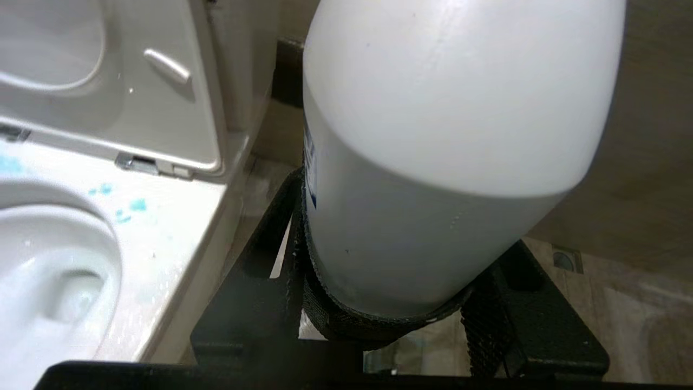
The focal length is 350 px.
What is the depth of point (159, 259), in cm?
43.8
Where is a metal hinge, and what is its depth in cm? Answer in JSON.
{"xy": [128, 161], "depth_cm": 47.9}
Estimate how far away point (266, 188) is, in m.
0.967
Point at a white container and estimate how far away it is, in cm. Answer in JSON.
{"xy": [458, 87], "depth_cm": 4.4}
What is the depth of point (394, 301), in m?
0.079
